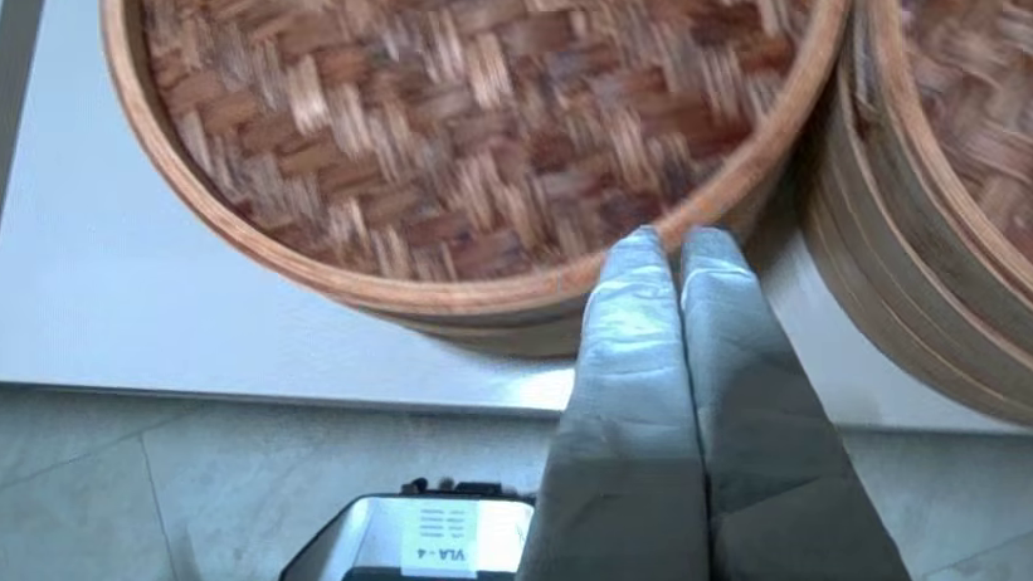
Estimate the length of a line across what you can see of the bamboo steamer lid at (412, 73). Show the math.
Actual span ≈ 26.3 cm
Opposite edges: (112, 73), (827, 73)
Apparent span = 827 − 112 = 715 px
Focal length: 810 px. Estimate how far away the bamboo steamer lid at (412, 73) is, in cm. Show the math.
Distance from the camera = focal length × actual span / apparent span = 810 × 26.3 / 715 = 29.8 cm
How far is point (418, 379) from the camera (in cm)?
41.3
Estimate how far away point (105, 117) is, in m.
0.456
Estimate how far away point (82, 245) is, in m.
0.443
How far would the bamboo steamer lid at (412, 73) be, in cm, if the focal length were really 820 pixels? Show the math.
Distance from the camera = focal length × actual span / apparent span = 820 × 26.3 / 715 = 30.2 cm
